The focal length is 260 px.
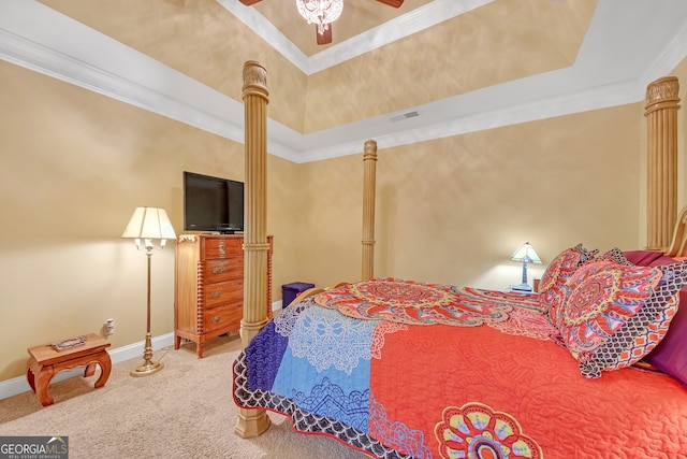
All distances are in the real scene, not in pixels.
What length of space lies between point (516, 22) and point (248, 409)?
352 cm

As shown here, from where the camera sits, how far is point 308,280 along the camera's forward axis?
14.3ft

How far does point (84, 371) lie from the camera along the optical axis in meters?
2.16

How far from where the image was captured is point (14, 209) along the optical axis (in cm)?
188

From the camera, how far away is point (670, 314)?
812 mm

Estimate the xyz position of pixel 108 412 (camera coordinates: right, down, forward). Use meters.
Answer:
(-1.57, 1.22, 1.71)

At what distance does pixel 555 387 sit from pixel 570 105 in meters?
3.06

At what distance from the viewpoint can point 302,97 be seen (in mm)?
3387

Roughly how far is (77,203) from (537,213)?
4.43 meters

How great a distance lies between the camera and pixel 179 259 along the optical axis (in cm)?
270

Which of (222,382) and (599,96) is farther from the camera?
(599,96)

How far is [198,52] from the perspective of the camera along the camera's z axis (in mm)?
2291

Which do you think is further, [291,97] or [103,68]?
[291,97]

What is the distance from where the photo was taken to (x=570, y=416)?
0.79m

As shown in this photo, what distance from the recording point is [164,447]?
143 centimetres

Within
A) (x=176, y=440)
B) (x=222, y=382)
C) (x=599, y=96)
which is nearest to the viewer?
(x=176, y=440)

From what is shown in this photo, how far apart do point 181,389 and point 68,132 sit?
2.28m

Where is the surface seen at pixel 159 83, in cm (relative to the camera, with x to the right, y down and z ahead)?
(-176, -140, 245)

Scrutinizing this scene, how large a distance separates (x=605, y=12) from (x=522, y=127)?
1.26m

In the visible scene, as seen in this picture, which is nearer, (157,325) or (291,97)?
(157,325)

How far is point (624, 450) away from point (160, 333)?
11.1 feet

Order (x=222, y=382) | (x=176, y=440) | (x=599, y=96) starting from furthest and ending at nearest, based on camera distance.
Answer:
(x=599, y=96) → (x=222, y=382) → (x=176, y=440)

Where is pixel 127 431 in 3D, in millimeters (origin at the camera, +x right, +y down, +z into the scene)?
(-1311, 1223, 1549)
